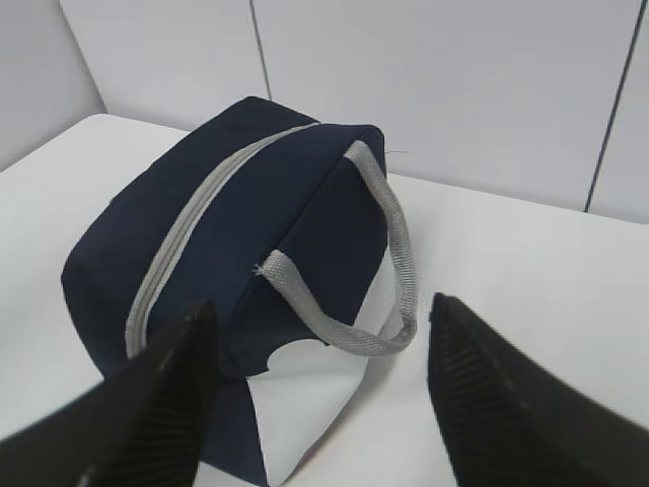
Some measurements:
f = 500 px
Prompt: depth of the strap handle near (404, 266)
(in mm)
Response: about 358 millimeters

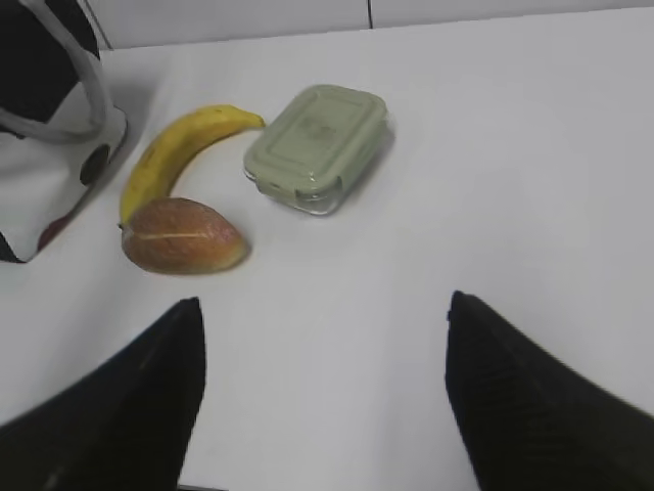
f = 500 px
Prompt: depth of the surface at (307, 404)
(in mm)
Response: about 370 millimeters

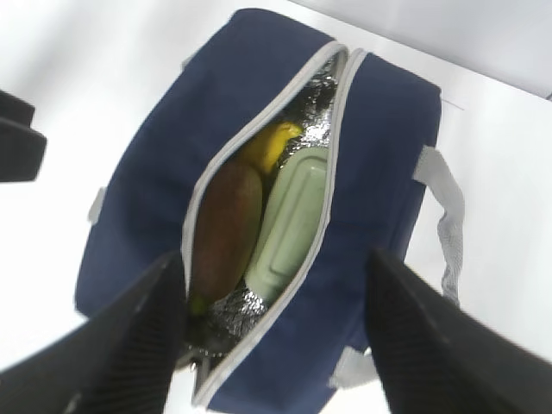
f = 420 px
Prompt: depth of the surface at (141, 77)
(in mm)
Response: about 478 millimeters

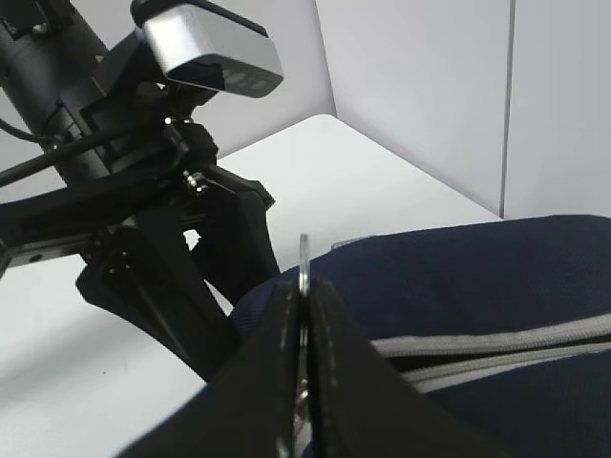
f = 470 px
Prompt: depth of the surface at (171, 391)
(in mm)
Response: about 451 millimeters

